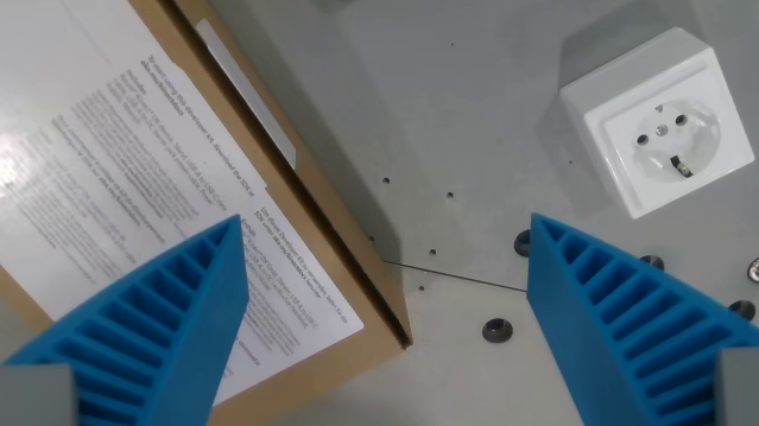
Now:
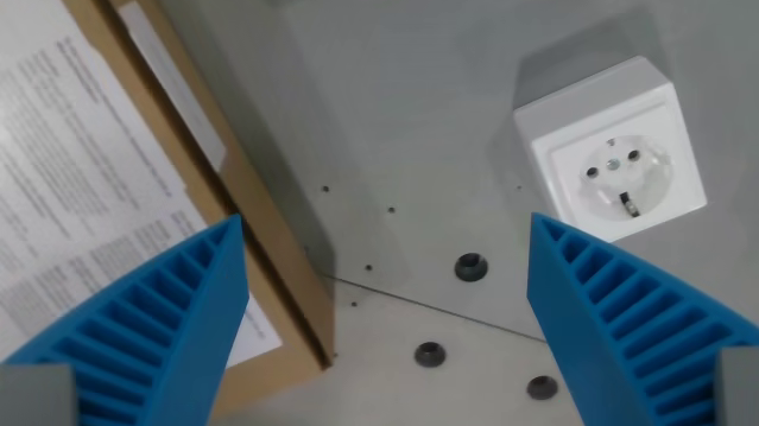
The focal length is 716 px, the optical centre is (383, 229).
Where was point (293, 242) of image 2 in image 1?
[361, 233]
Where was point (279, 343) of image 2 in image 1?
[362, 326]
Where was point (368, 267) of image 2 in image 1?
[432, 251]
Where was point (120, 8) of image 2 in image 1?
[197, 27]
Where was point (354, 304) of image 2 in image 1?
[422, 288]
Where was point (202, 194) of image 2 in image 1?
[281, 191]
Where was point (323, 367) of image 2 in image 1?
[404, 346]
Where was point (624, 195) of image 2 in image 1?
[674, 158]
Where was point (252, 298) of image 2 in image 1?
[332, 285]
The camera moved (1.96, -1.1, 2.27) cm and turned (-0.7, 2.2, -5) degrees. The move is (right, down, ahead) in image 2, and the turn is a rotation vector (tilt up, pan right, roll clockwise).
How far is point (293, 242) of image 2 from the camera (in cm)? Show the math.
Match in image 1: (361, 233)
Lens distortion: small
Corrected for the turn = (361, 233) rotated by (0.7, -2.2, 5) degrees = (334, 221)
Disparity in x = 334 - 293 = 41 px
Pixels from centre = 334 - 383 = -49 px
Depth = (focal length * move right - pixels from centre * move ahead) / disparity = (716 * 1.96 - (-49) * 2.27) / 41 = (1403.36 - (-111.23)) / 41 = 1514.59 / 41 = 36.9 cm
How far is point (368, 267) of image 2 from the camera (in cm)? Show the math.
Match in image 1: (432, 251)
Lens distortion: small
Corrected for the turn = (432, 251) rotated by (0.7, -2.2, 5) degrees = (403, 245)
Disparity in x = 403 - 368 = 35 px
Pixels from centre = 403 - 383 = 20 px
Depth = (focal length * move right - pixels from centre * move ahead) / disparity = (716 * 1.96 - 20 * 2.27) / 35 = (1403.36 - 45.4) / 35 = 1357.96 / 35 = 38.8 cm
